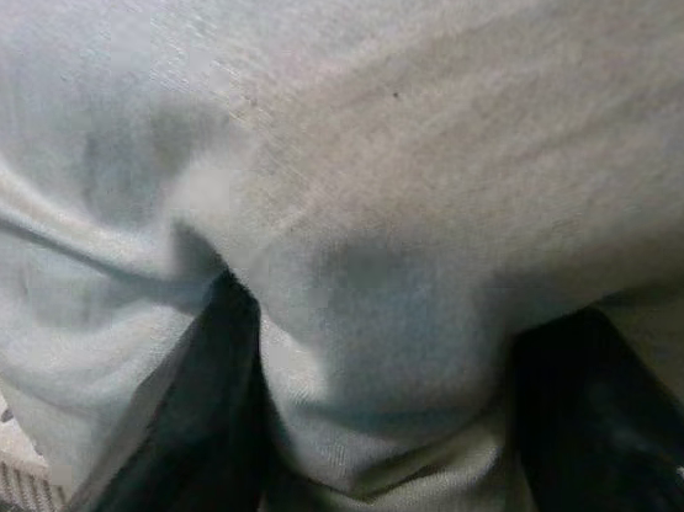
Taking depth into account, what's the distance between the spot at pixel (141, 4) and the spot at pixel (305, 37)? Roughly 23 mm in a straight line.
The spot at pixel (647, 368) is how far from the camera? Depth: 60 mm.
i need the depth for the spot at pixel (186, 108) That's 61 mm.
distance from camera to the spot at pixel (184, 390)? It's roughly 62 mm from the lens.
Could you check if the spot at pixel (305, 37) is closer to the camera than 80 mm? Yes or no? Yes
